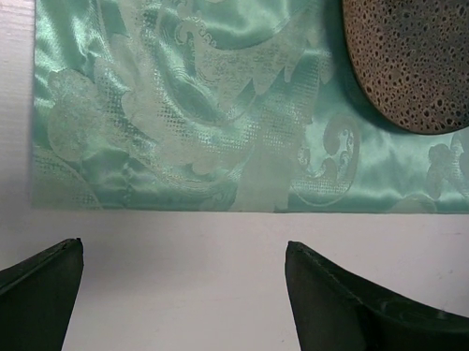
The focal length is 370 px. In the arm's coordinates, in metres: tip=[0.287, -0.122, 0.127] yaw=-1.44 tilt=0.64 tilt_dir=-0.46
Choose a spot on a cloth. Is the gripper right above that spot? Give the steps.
Cloth: pixel (188, 94)
Where the gripper would land: (124, 178)
Error right in the image ≈ 0.044 m
Error up in the image ≈ 0.054 m
Image right, in the arm's axes = (cos(yaw), sin(yaw)) = (cos(-1.44), sin(-1.44)) = (0.130, -0.991)
Image up, in the arm's axes = (-sin(yaw), cos(yaw)) = (0.991, 0.130)
Move = error right × image right + error up × image up = 0.044 × (0.130, -0.991) + 0.054 × (0.991, 0.130) = (0.059, -0.037) m
Goal = tip + move = (0.287, -0.122) + (0.059, -0.037) = (0.346, -0.159) m
Distance to move = √(0.059² + (-0.037)²) = 0.070 m
Lined up (within 0.02 m)? 0.070 ≥ 0.02, so no
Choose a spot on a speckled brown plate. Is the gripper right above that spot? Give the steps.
Speckled brown plate: pixel (423, 39)
Where the gripper would land: (124, 178)
Error right in the image ≈ 0.236 m
Error up in the image ≈ 0.091 m
Image right, in the arm's axes = (cos(yaw), sin(yaw)) = (cos(-1.44), sin(-1.44)) = (0.130, -0.991)
Image up, in the arm's axes = (-sin(yaw), cos(yaw)) = (0.991, 0.130)
Move = error right × image right + error up × image up = 0.236 × (0.130, -0.991) + 0.091 × (0.991, 0.130) = (0.121, -0.222) m
Goal = tip + move = (0.287, -0.122) + (0.121, -0.222) = (0.408, -0.344) m
Distance to move = √(0.121² + (-0.222)²) = 0.253 m
Lined up (within 0.02 m)? 0.253 ≥ 0.02, so no
